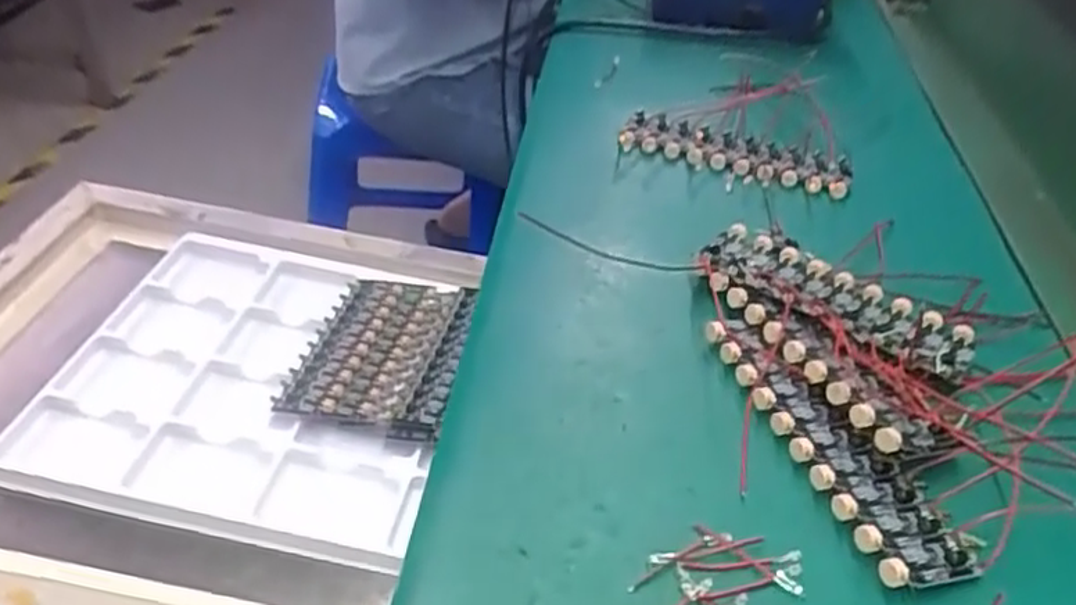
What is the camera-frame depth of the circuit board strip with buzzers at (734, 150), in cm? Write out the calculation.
Edge pixels: (619, 132), (850, 188)
Physical span parallel to the image plane ≈ 16.1 cm
Apparent span = √((850 - 619)² + (188 - 132)²) = 238 px
Focal length ≈ 870 px
Distance = focal length × physical span / apparent span = 870 × 16.1 / 238 = 58.9 cm
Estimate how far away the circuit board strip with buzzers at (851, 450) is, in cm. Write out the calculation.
Edge pixels: (736, 320), (948, 585)
Physical span parallel to the image plane ≈ 15.0 cm
Apparent span = √((948 - 736)² + (585 - 320)²) = 339 px
Distance = focal length × physical span / apparent span = 870 × 15.0 / 339 = 38.5 cm
